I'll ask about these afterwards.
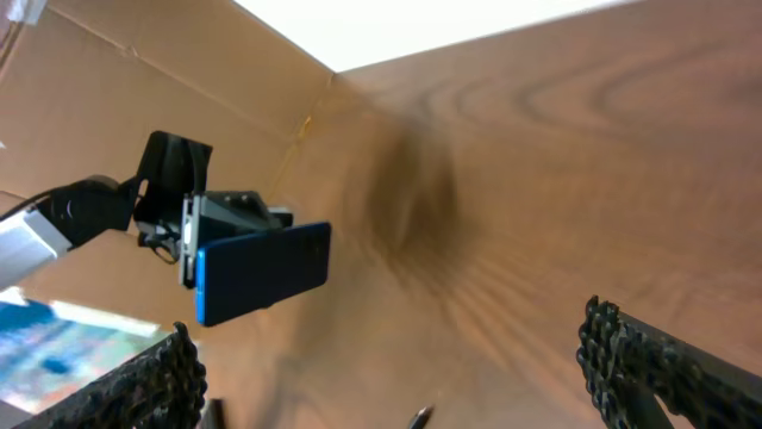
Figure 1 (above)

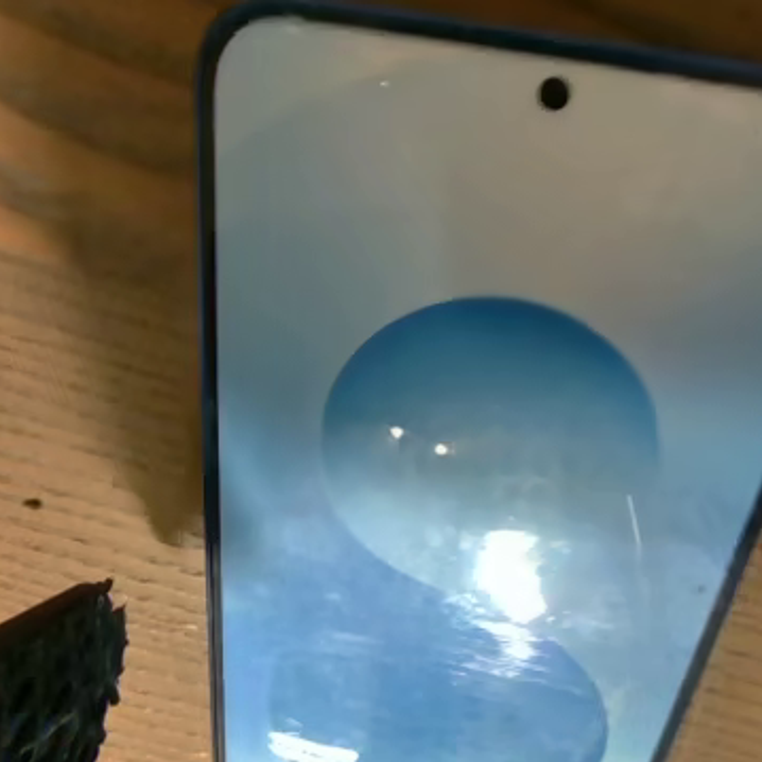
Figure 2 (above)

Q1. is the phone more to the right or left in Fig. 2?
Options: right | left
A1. right

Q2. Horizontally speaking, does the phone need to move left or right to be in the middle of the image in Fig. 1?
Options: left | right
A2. right

